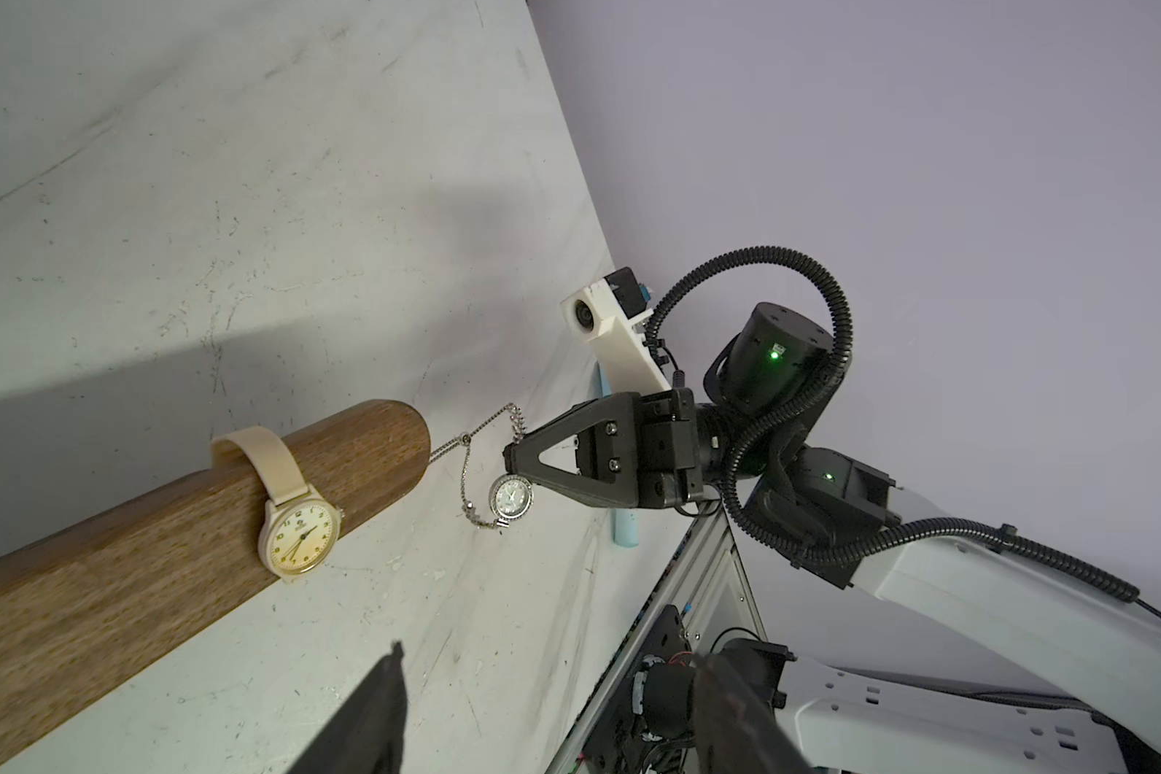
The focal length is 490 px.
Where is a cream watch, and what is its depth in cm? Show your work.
Pixel: (299, 532)
Endpoints: (248, 428), (316, 565)
Apparent span = sqrt((316 - 248)**2 + (565 - 428)**2) = 153 px
True span ~ 6.2 cm
Depth = focal length * true span / apparent span = 490 * 6.2 / 153 = 19.9 cm
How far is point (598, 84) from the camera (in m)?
0.639
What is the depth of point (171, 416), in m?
0.253
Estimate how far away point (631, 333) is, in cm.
32.2
